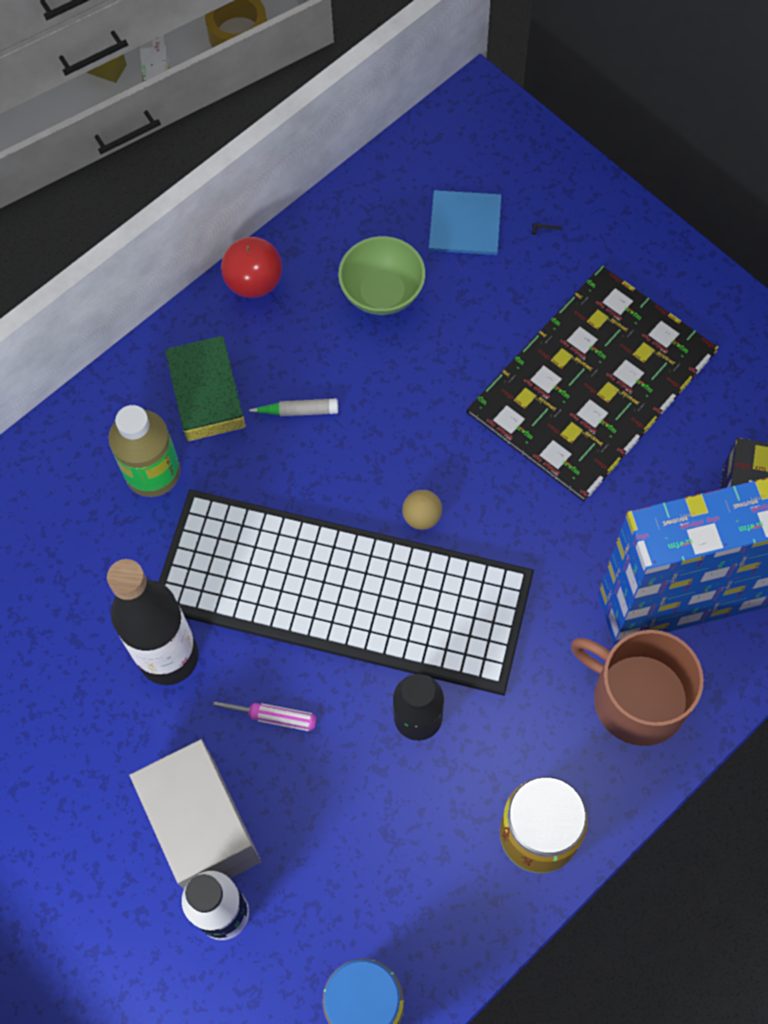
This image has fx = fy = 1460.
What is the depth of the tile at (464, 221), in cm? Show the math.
Actual size ~ 7.4 cm
Edge pixels: (431, 220), (498, 224)
Size in the image = sqrt((498 - 431)**2 + (224 - 220)**2) = 67 px
Depth = focal length * actual size / size in the image = 1460 * 7.4 / 67 = 161.3 cm
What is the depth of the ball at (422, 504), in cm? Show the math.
Actual size ~ 3.9 cm
Edge pixels: (422, 490), (422, 529)
Size in the image = 529 - 490 = 39 px
Depth = focal length * actual size / size in the image = 1460 * 3.9 / 39 = 146.0 cm
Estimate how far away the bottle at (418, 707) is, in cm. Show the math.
Actual size ~ 4.5 cm
Edge pixels: (393, 707), (442, 707)
Size in the image = 442 - 393 = 49 px
Depth = focal length * actual size / size in the image = 1460 * 4.5 / 49 = 134.1 cm
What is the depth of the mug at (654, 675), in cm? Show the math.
Actual size ~ 10.5 cm
Edge pixels: (594, 700), (697, 659)
Size in the image = sqrt((697 - 594)**2 + (700 - 659)**2) = 111 px
Depth = focal length * actual size / size in the image = 1460 * 10.5 / 111 = 138.1 cm
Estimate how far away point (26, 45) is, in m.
2.261
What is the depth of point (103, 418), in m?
1.534
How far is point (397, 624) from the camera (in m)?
1.424
